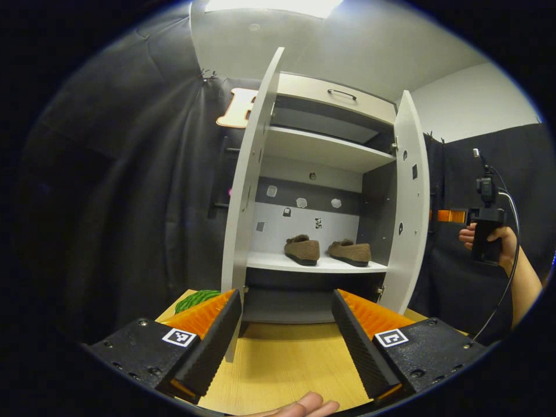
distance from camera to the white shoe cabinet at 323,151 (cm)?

Looks like 64.3 cm.

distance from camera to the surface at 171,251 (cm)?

Looks like 73.2 cm.

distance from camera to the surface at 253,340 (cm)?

Looks like 44.5 cm.

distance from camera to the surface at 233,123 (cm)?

Looks like 82.0 cm.

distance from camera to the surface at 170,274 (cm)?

Looks like 71.7 cm.

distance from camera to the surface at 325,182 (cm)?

Looks like 78.5 cm.

